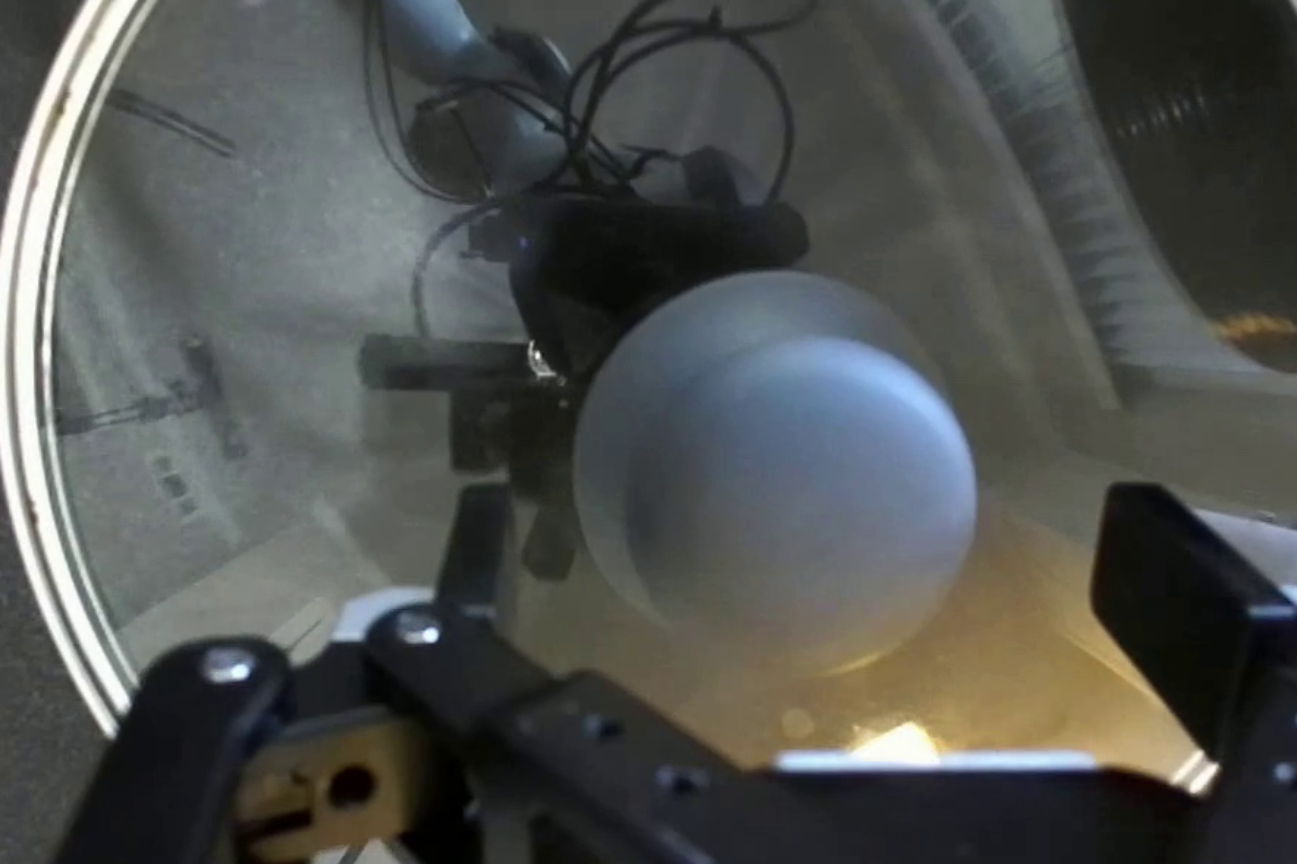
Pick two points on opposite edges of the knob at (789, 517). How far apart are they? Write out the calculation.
Real size ≈ 6.2 cm
Opposite edges: (675, 297), (865, 662)
Size in the image = √((865 - 675)² + (662 - 297)²) = 411 px
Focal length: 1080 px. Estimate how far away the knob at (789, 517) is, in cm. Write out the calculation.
Depth = focal length · real size / size in the image = 1080 · 6.2 / 411 = 16.3 cm
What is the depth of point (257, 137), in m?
0.190
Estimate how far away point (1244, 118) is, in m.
0.199
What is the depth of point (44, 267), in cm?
18.9
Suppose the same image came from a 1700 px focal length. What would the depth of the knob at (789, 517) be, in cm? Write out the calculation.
Depth = focal length · real size / size in the image = 1700 · 6.2 / 411 = 25.6 cm
